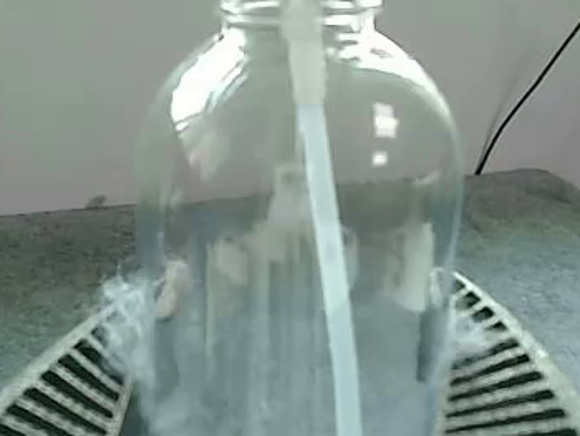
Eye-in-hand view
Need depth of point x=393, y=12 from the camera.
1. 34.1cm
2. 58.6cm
2
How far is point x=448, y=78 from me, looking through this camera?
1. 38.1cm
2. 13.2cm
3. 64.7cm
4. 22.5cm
3
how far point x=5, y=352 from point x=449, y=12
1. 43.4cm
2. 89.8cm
1
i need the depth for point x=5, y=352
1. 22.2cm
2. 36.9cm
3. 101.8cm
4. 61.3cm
2
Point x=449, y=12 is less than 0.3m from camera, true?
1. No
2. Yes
1
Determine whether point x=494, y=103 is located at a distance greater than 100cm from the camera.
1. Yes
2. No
2
